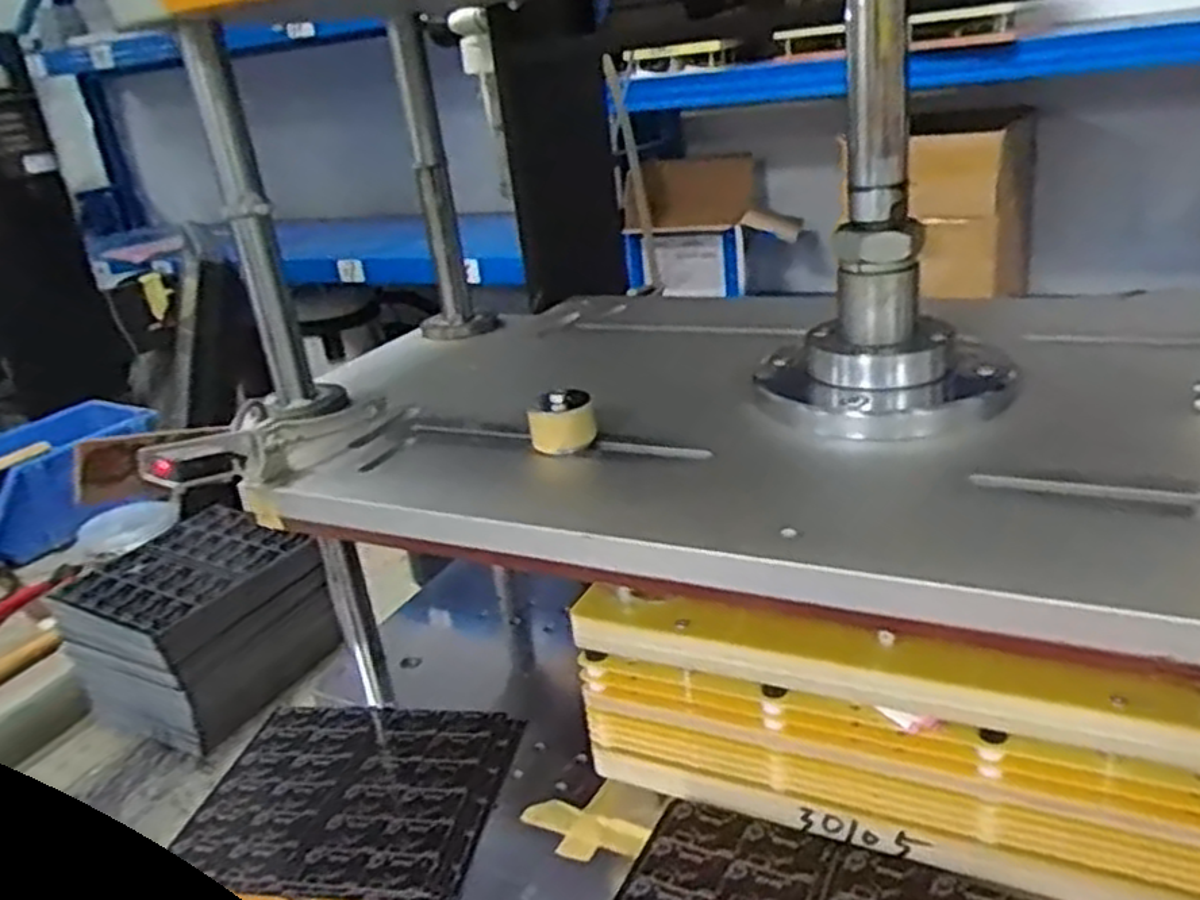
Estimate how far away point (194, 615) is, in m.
0.718
